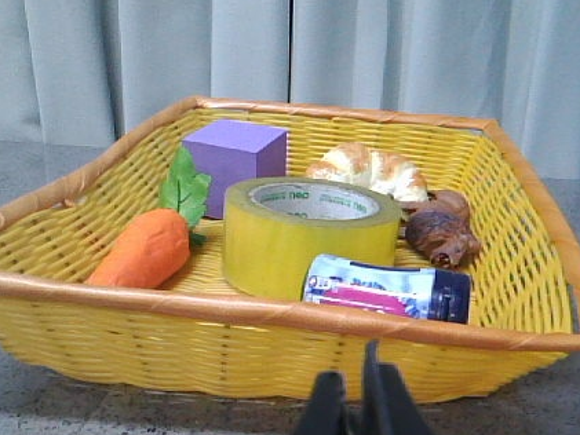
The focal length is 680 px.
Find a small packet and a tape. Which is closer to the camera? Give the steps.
Small packet: at (387, 293), depth ≈ 31.5 cm
Tape: at (309, 236), depth ≈ 37.7 cm
Compare the depths: 31.5 < 37.7
Closer to the camera: small packet
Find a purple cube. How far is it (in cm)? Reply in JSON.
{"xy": [234, 146], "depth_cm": 49.0}
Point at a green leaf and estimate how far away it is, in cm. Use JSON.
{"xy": [186, 187], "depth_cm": 46.2}
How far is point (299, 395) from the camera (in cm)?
29.8
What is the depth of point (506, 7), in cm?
72.9
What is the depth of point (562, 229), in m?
0.36
